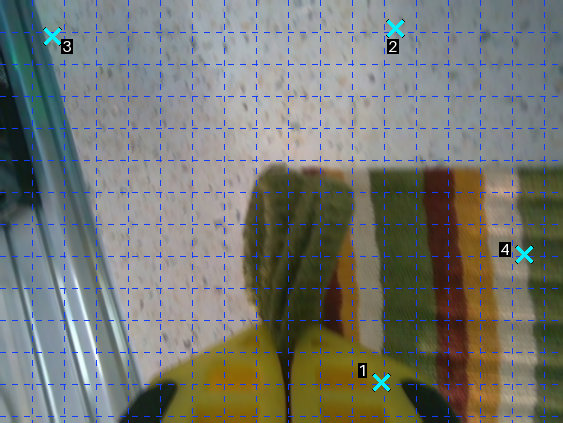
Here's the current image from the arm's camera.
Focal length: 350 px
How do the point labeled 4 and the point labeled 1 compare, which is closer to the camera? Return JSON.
{"estimate": "point labeled 1"}
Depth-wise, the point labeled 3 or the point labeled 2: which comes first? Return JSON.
{"estimate": "point labeled 2"}
